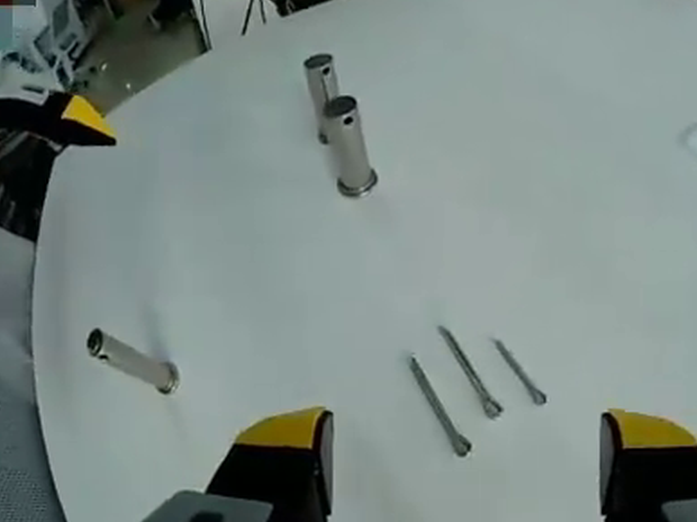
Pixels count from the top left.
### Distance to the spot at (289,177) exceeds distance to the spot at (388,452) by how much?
roughly 4.1 in

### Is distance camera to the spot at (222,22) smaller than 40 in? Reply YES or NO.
NO

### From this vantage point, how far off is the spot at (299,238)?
roughly 9.2 in

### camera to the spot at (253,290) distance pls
roughly 8.7 in

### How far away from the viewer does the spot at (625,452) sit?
roughly 2.6 in

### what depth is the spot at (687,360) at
roughly 5.5 in

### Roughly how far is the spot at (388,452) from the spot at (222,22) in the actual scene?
roughly 83.9 in

